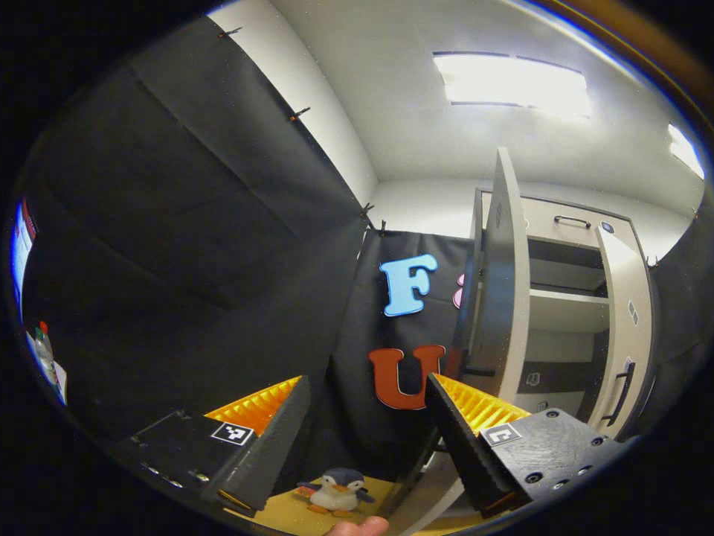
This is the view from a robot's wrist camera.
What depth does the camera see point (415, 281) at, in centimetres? 103.8cm
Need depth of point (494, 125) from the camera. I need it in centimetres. 124.8cm
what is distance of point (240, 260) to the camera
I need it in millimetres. 612mm
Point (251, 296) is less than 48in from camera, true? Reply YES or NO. YES
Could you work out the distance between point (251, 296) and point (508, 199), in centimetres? 67.7cm
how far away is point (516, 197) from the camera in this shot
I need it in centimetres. 22.8cm
